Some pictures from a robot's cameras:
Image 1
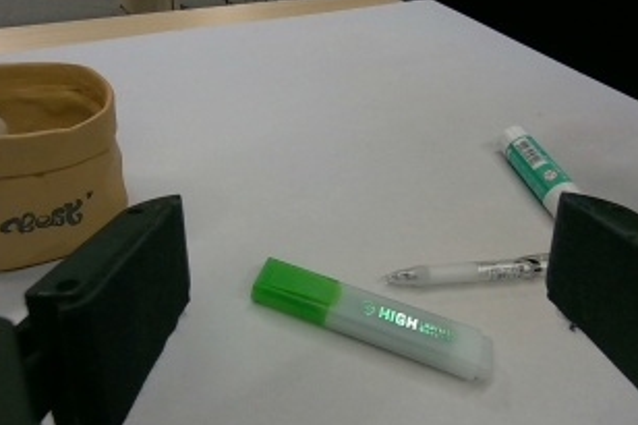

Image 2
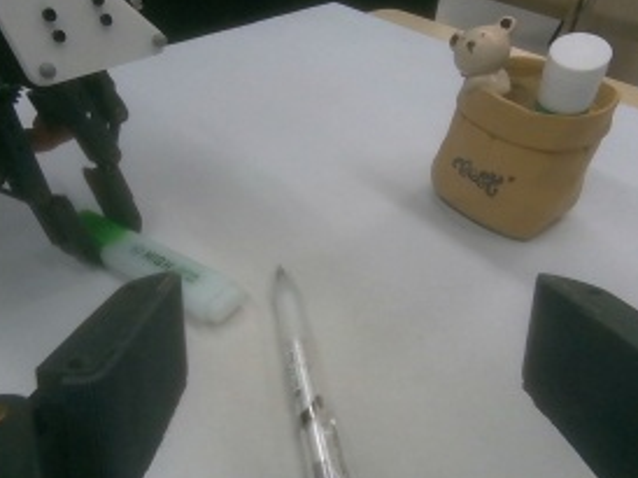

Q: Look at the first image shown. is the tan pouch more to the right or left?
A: Left
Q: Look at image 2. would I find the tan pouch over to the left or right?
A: Right
